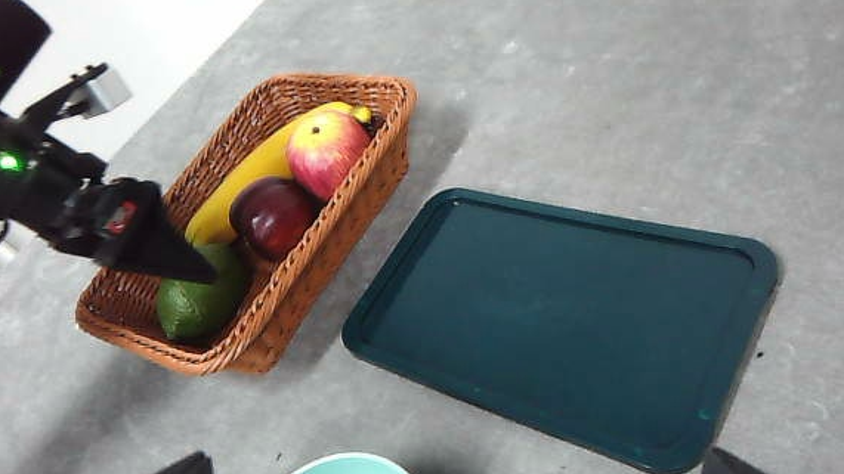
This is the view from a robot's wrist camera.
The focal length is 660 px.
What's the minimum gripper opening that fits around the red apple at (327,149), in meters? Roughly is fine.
Approximately 0.06 meters.
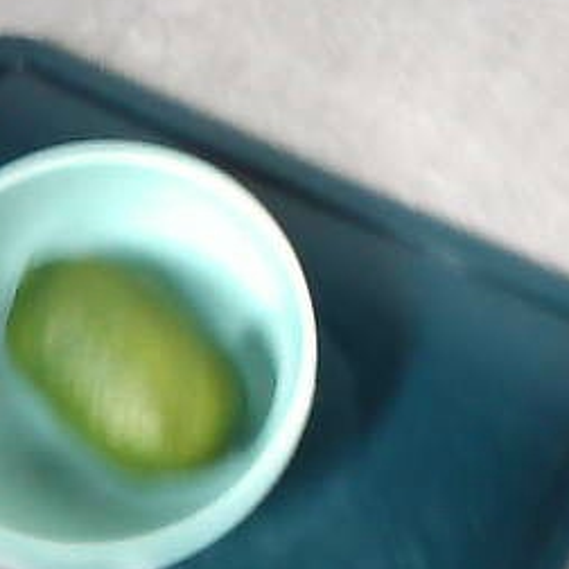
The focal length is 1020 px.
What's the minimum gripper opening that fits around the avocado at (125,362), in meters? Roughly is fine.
Approximately 0.05 meters.
